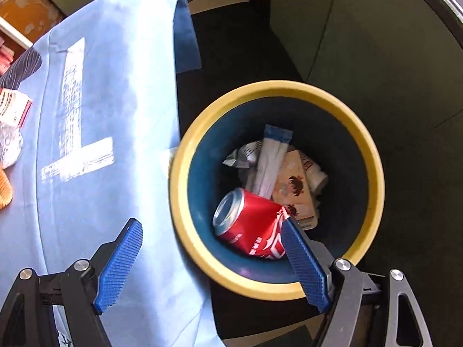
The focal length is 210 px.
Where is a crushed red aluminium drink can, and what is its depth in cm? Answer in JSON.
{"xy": [250, 228], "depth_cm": 24.2}
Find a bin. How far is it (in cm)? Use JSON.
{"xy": [370, 154], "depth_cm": 18.2}
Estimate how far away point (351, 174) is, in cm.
22.5
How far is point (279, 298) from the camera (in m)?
0.174
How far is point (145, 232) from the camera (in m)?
0.165
